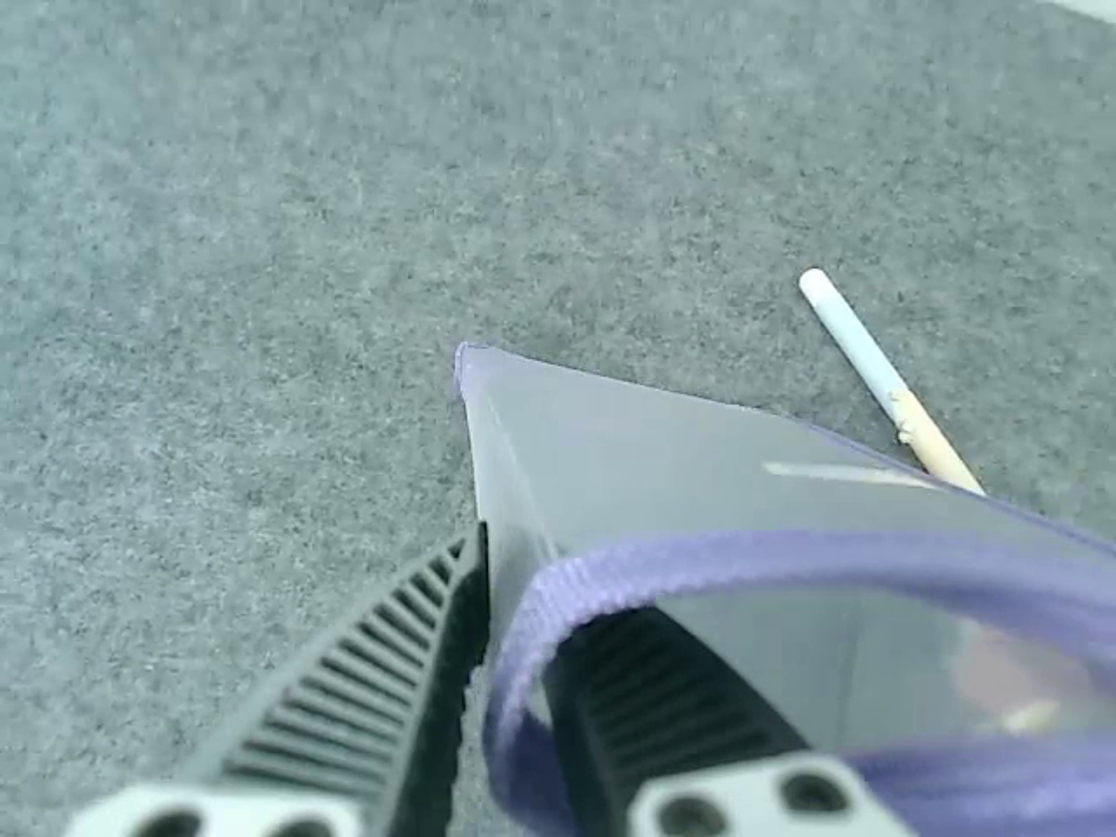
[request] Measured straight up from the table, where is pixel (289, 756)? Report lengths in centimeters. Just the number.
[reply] 19.6
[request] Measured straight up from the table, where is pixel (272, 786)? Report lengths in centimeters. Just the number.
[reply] 20.0
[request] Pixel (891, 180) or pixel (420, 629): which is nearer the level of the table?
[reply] pixel (891, 180)
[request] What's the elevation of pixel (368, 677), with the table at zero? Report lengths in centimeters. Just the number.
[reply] 18.5
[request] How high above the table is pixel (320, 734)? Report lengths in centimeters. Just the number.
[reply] 19.3
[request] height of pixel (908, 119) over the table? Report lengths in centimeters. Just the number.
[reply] 0.0
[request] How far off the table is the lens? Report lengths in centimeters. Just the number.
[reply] 28.4
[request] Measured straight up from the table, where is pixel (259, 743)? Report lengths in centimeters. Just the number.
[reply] 19.5
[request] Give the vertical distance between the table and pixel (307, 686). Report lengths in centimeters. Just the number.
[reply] 18.7
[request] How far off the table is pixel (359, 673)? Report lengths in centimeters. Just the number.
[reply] 18.4
